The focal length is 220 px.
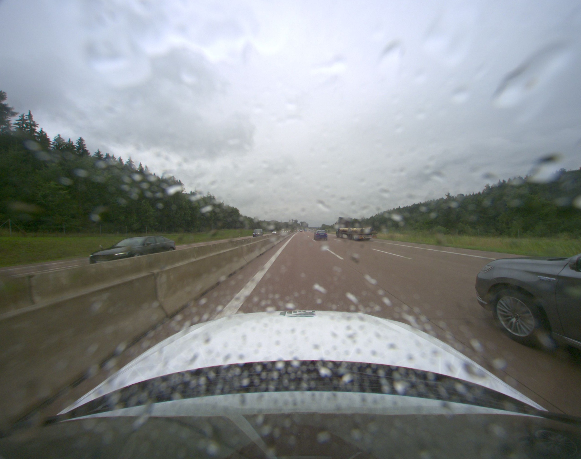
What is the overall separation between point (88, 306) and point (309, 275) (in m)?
5.56

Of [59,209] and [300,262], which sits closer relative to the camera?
[300,262]

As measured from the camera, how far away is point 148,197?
2051 inches

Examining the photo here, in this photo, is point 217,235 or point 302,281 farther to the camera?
point 217,235

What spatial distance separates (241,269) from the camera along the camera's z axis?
8.44 meters

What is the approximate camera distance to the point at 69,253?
77.4ft

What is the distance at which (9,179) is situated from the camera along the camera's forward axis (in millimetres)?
27404

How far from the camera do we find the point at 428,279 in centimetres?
658

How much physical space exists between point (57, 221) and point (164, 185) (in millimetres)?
29060

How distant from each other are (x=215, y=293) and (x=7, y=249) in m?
28.1

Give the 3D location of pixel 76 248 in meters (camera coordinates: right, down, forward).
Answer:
(-25.03, 2.33, 24.97)

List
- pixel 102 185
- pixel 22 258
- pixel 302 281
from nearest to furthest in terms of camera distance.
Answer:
pixel 302 281 < pixel 22 258 < pixel 102 185

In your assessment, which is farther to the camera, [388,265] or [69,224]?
[69,224]

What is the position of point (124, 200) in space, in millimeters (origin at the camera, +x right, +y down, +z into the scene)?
(-36886, -5954, 47235)

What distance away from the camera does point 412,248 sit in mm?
17013

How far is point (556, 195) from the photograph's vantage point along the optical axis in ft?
151

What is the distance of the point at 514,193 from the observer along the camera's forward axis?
3954cm

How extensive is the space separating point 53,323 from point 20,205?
42.4m

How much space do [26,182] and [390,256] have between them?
45956 mm

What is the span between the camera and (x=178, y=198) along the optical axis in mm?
60765

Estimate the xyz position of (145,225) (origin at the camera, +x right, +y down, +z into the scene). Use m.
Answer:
(-32.41, -0.63, 47.32)

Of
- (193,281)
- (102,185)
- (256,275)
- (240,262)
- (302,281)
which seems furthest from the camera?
(102,185)

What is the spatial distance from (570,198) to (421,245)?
50.0 metres
